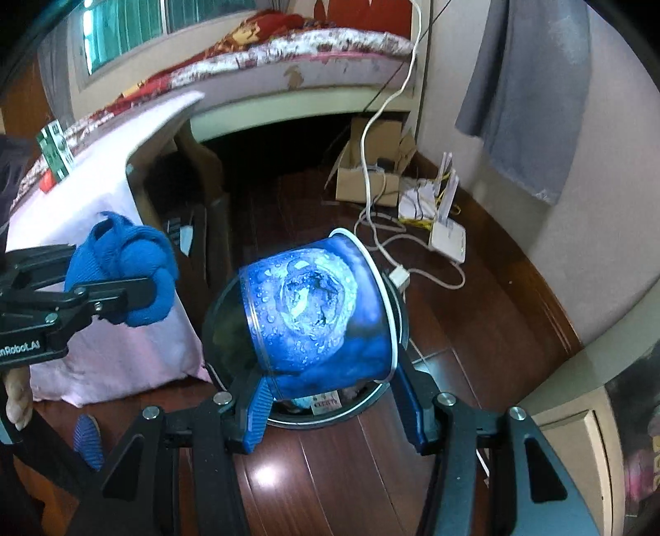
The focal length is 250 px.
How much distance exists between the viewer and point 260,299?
0.305 feet

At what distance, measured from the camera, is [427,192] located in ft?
2.535

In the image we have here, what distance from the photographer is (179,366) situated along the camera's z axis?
38.0 centimetres

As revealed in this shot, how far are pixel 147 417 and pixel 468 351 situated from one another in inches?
23.09

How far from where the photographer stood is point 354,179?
73.5cm

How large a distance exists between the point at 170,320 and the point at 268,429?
27.6cm

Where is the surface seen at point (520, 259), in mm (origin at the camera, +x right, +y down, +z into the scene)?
(533, -70, 575)

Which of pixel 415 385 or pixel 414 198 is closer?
pixel 415 385

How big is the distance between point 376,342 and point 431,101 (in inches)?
38.15

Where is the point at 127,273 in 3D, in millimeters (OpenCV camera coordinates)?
(-113, -6, 106)

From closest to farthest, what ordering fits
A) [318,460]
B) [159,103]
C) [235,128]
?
[318,460] → [159,103] → [235,128]

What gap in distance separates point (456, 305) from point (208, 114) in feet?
2.893

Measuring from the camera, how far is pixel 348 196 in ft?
2.536

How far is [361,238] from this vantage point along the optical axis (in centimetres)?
70.5

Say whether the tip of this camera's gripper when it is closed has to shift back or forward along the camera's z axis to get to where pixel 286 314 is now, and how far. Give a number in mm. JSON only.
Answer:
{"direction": "back", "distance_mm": 36}

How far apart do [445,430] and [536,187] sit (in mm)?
476

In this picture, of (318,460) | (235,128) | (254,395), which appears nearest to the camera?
(254,395)

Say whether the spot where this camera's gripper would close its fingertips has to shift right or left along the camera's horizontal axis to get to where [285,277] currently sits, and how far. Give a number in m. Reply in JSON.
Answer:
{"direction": "left", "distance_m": 0.020}

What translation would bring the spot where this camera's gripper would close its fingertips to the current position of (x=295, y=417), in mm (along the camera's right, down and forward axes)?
(-38, 95, 93)

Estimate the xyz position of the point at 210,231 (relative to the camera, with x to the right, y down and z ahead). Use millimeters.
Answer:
(-337, -144, 628)

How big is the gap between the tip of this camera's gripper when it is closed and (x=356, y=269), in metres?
0.053

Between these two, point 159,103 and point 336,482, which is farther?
point 159,103

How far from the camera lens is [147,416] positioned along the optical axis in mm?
57

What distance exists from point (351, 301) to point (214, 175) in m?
0.752

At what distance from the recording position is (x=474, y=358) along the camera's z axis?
0.490 meters

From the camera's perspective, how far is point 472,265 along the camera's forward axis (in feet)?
2.117

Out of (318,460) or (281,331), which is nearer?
(281,331)
